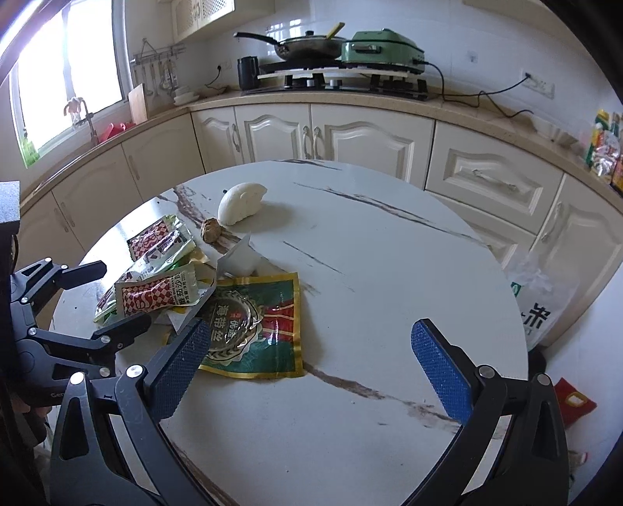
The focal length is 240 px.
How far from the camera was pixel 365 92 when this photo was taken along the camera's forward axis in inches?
25.35

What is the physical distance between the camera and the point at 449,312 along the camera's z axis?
0.175 m

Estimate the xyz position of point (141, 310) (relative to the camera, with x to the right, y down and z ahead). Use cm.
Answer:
(-14.3, 5.2, 16.5)

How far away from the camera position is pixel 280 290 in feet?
0.655

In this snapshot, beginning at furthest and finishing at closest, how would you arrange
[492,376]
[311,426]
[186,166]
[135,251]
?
[186,166] > [135,251] > [311,426] > [492,376]

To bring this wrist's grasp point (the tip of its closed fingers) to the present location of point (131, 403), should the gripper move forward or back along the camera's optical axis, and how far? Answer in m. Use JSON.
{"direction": "back", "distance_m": 0.085}

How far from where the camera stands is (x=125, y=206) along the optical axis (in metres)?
0.974

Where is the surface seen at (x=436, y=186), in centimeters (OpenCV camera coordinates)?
(37.9, -19.0, 62.5)

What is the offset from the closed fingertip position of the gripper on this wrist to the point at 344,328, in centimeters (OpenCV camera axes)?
(2.6, 2.3, 4.6)

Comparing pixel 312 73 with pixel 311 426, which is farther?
pixel 312 73

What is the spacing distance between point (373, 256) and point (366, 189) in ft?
0.447

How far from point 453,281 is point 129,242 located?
379 mm

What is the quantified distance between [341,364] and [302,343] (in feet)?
0.106

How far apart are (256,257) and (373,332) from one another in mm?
123

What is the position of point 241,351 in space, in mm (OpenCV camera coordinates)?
(-49, 75, 161)

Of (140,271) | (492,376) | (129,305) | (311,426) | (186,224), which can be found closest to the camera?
(492,376)

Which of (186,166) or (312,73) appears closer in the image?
(312,73)

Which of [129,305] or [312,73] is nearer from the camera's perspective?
[129,305]

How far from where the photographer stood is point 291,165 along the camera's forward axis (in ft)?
1.328

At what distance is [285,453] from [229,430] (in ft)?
0.132

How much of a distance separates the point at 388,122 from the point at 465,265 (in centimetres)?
54.3

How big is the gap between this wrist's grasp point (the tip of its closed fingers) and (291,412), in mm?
70

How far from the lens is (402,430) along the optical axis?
0.371 feet

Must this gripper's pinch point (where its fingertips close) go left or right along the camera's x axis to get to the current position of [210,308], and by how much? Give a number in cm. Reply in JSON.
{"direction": "left", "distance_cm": 8.4}

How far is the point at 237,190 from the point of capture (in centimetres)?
27.3

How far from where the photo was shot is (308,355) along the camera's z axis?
160 millimetres

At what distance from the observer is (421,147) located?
585 millimetres
